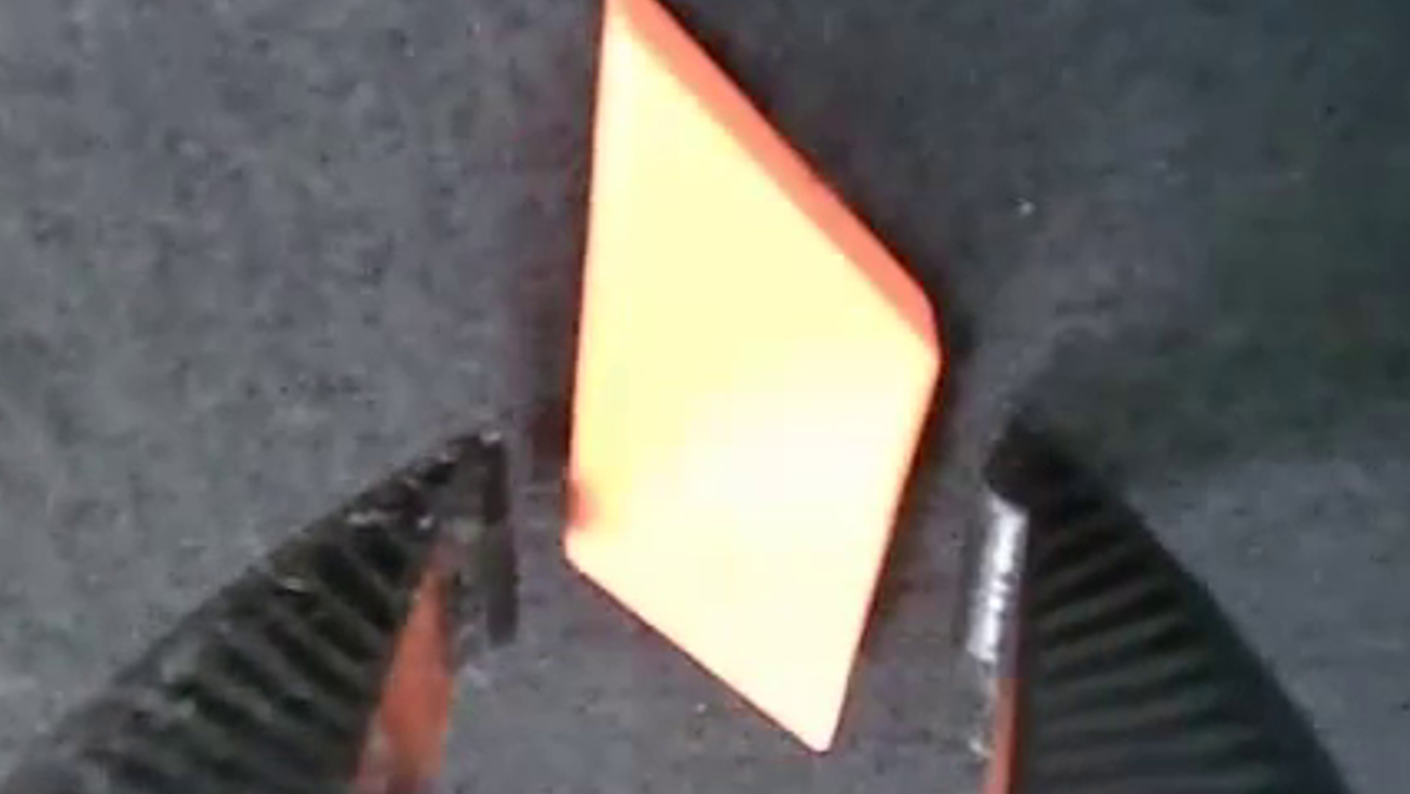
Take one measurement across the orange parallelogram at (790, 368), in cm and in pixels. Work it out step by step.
Physical span ≈ 2.7 cm
Opposite edges: (581, 353), (934, 379)
Span in pixels = √((934 - 581)² + (379 - 353)²) = 354 px
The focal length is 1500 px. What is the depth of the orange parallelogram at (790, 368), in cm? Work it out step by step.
Distance from the camera = focal length · physical span / span in pixels = 1500 · 2.7 / 354 = 11.4 cm
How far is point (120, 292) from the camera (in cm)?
12.2
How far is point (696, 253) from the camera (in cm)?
11.0
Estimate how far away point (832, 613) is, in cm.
13.2
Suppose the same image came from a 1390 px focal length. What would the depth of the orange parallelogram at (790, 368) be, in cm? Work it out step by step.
Distance from the camera = focal length · physical span / span in pixels = 1390 · 2.7 / 354 = 10.6 cm
